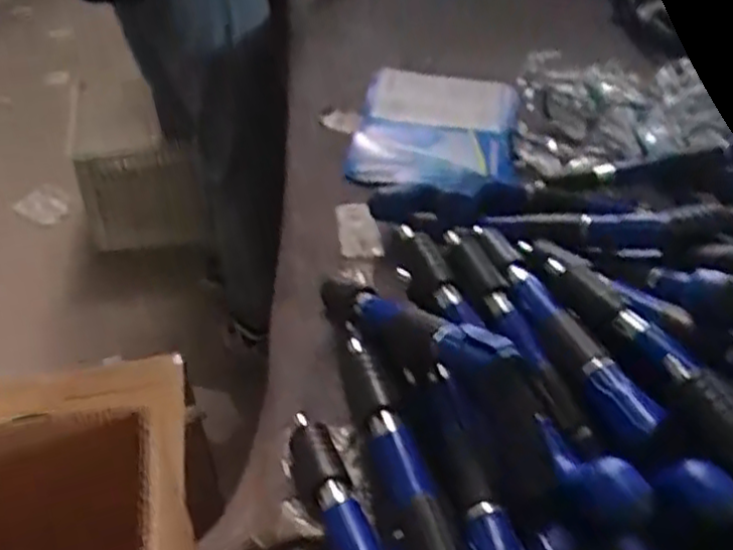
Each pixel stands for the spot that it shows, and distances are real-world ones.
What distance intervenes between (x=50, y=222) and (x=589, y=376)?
7.326 ft

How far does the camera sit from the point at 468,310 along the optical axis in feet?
2.067

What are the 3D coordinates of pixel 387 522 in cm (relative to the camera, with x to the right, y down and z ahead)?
(1.5, 18.5, 53.9)

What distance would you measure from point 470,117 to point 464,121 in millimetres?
10

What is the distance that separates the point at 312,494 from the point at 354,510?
3.5 cm

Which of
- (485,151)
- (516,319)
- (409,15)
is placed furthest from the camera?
(409,15)

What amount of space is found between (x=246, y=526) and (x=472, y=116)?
0.664 meters

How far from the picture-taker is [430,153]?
90.9 cm

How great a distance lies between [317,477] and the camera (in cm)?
55.5

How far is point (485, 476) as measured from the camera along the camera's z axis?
53.6 cm

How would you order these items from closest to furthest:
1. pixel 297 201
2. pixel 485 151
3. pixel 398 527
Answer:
pixel 398 527 < pixel 297 201 < pixel 485 151

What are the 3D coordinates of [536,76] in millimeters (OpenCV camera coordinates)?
(252, -296, 1070)

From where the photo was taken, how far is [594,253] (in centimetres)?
68.1

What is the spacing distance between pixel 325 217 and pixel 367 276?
0.454 feet

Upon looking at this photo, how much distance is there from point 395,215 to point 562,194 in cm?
19.7

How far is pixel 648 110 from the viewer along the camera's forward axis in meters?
0.903

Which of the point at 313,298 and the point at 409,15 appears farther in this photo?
the point at 409,15

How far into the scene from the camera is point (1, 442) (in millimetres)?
415

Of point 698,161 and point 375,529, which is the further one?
point 698,161

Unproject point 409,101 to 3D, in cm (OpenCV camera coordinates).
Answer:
(6.2, -25.1, 104.0)

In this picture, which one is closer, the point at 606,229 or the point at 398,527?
the point at 398,527

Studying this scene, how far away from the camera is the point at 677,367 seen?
0.495 m

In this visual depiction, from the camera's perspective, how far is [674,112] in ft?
3.049
